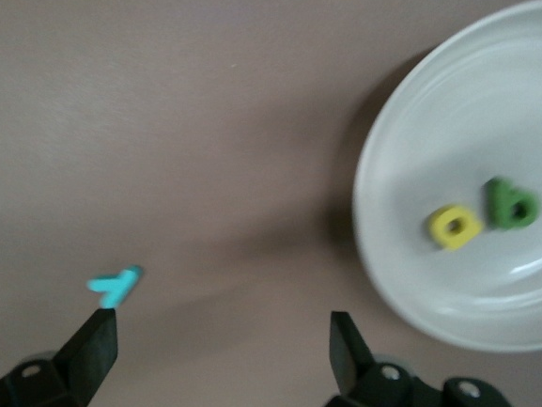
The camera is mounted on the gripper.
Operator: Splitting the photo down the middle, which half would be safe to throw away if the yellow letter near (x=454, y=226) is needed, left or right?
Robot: Left
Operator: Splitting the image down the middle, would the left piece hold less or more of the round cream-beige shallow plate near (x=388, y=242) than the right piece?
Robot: Less
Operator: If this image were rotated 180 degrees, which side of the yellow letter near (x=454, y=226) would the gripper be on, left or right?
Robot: Right
